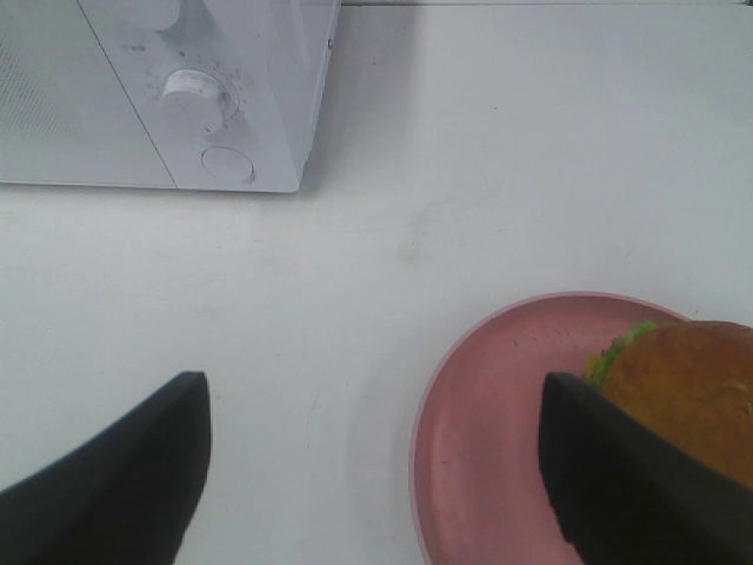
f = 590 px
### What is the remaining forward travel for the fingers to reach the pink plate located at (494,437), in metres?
I'd say 0.178 m.

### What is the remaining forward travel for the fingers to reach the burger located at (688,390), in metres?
I'd say 0.112 m.

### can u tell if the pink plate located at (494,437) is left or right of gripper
right

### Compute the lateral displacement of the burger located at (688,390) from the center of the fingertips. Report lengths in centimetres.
13.5 cm to the right, roughly.

